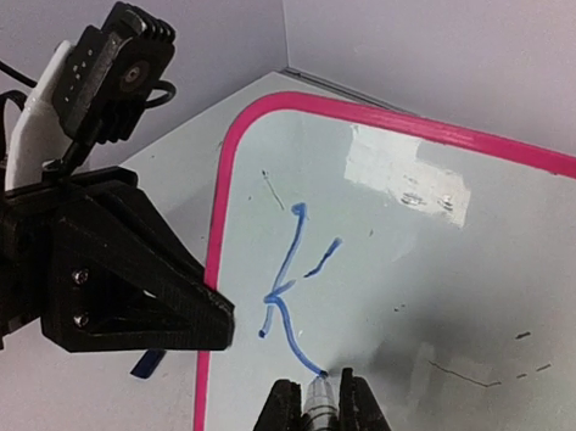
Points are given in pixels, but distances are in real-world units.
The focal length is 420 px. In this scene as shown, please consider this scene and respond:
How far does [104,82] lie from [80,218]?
0.175 feet

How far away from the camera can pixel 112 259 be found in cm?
15.2

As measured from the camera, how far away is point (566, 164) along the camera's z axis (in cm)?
9.9

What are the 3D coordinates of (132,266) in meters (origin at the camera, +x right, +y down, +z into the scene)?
(-0.060, 0.020, 0.153)

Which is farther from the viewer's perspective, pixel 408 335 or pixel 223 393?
pixel 223 393

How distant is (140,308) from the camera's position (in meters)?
0.171

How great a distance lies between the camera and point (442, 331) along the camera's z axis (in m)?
0.123

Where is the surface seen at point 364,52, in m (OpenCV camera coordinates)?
(0.118, -0.253, 0.612)

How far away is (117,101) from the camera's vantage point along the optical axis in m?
0.156

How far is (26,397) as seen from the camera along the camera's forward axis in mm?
334

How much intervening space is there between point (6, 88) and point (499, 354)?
54.3 centimetres

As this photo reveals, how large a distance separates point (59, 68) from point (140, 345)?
117 millimetres

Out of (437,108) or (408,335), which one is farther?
(437,108)

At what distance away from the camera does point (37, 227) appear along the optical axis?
14.3 cm

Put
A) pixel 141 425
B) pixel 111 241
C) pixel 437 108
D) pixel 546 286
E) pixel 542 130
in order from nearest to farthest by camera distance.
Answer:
pixel 546 286, pixel 111 241, pixel 141 425, pixel 542 130, pixel 437 108

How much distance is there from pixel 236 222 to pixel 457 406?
0.101 meters

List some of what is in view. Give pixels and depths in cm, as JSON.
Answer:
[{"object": "marker", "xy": [319, 402], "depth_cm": 8.2}]

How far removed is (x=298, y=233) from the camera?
0.141 m
